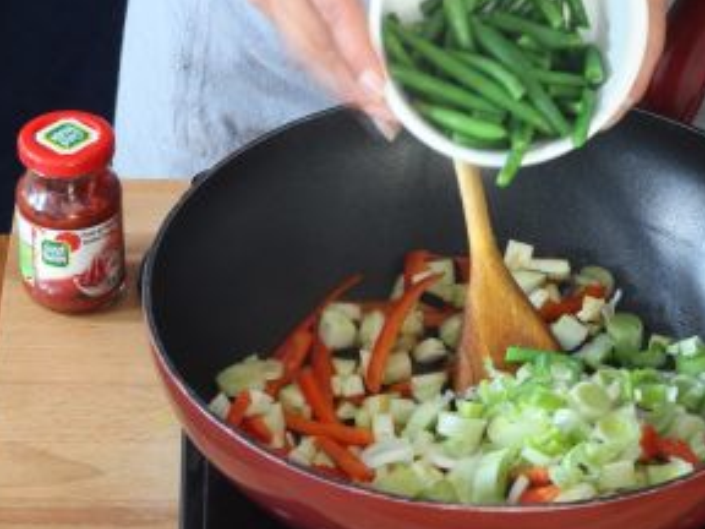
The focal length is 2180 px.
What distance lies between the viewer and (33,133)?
153 cm

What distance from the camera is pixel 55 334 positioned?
62.1 inches

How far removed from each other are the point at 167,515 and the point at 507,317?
0.26m

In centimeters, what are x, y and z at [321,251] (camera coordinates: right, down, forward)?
(-2, -1, 153)

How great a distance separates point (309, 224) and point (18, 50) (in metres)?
1.15

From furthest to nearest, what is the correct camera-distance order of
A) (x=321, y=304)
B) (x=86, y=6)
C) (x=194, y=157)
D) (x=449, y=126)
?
(x=86, y=6) → (x=194, y=157) → (x=321, y=304) → (x=449, y=126)

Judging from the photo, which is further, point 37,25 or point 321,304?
point 37,25

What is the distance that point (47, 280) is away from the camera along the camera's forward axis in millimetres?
1568

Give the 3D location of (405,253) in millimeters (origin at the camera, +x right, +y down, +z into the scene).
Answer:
(38, -8, 1555)

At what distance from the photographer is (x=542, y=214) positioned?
1.56 metres

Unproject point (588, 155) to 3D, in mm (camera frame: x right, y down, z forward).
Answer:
(166, -77, 1526)

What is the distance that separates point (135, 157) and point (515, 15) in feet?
2.29

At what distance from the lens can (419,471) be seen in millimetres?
1340

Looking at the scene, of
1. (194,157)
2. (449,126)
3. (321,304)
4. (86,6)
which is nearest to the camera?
(449,126)

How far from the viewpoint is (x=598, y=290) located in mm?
1520

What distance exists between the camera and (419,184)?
1.55m

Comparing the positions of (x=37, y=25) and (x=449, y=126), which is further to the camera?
(x=37, y=25)

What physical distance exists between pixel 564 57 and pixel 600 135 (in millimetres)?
188

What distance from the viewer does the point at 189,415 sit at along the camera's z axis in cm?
126

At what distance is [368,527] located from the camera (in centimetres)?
122

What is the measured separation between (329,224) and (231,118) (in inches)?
13.7

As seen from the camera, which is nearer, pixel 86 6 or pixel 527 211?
pixel 527 211

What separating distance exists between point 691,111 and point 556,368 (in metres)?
0.22
